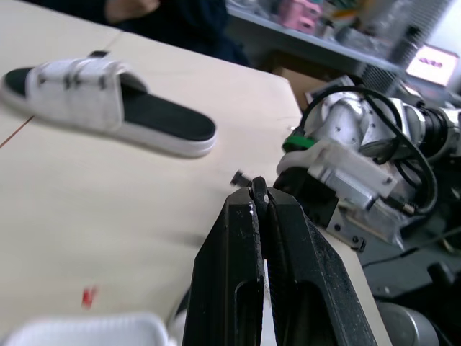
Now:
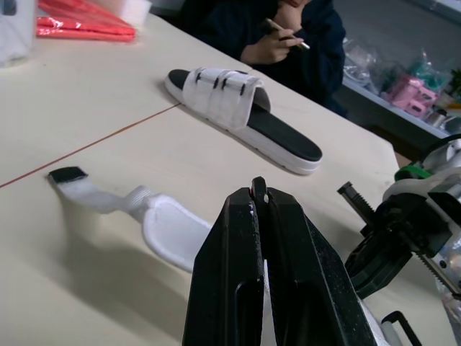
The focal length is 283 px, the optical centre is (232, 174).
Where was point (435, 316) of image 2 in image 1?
[346, 256]
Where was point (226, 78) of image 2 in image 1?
[77, 73]
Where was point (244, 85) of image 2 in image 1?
[102, 77]
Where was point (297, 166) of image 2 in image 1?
[192, 150]
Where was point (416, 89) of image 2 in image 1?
[301, 4]
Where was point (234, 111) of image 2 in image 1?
[102, 110]
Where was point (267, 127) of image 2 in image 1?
[148, 114]
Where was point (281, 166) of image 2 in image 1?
[176, 154]
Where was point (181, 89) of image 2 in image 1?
[25, 99]
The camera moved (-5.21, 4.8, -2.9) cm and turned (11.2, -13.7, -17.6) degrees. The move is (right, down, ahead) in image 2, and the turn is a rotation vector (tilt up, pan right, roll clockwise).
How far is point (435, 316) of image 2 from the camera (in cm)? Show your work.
Match in image 1: (346, 256)
Lens distortion: small
With the camera's turn undone = (346, 256) rotated by (-11.2, 13.7, 17.6) degrees = (402, 388)
Parallax in y = 388 − 316 = 72 px
Pixels from centre = 388 − 174 = 214 px
Depth = (focal length × move down − pixels from centre × move ahead) / parallax = (283 × 4.8 − 214 × (-2.9)) / 72 = (1358.4 − (-620.6)) / 72 = 1979 / 72 = 27.5 cm
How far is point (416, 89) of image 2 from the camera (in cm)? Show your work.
Match in image 1: (301, 4)
Lens distortion: small
With the camera's turn undone = (301, 4) rotated by (-11.2, 13.7, 17.6) degrees = (411, 96)
Parallax in y = 96 − 89 = 7 px, too small to triangulate
Depth by eye ≈ 147.3 cm
